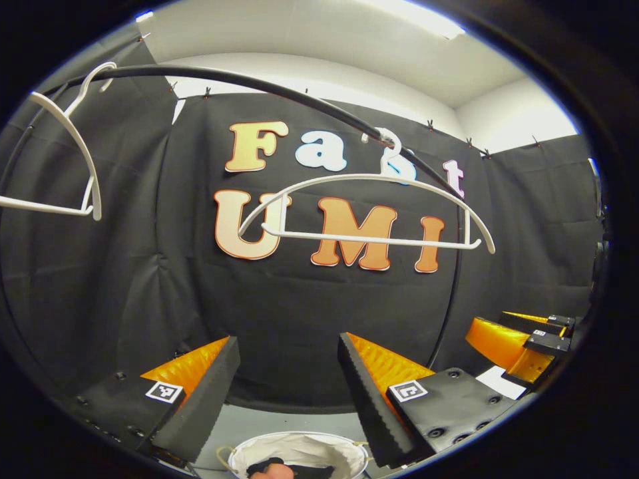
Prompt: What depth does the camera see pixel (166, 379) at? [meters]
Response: 0.061

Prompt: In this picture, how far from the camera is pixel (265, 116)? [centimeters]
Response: 78.3

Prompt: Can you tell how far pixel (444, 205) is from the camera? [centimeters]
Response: 88.4

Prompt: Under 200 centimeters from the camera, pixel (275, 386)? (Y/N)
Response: Y

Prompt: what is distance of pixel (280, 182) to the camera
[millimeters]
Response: 808

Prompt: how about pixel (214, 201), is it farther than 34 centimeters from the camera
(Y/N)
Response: Y

